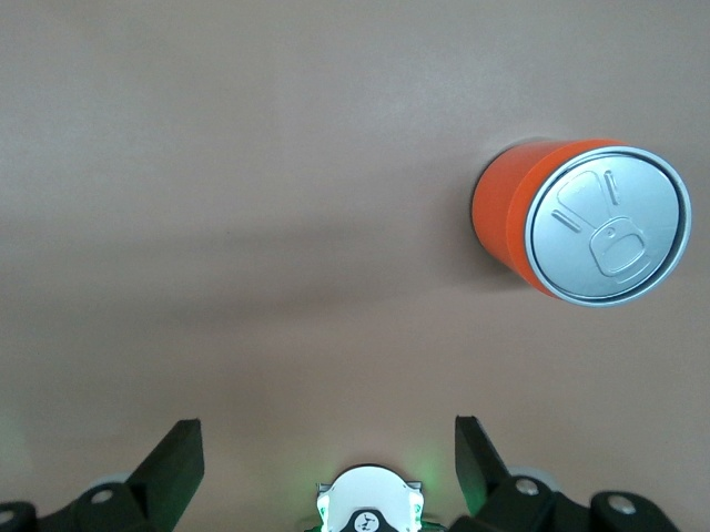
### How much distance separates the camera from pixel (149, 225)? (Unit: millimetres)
641 mm

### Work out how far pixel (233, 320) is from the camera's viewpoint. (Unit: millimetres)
678 mm

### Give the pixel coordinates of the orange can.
(577, 222)

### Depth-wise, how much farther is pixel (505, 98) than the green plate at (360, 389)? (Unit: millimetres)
no green plate visible

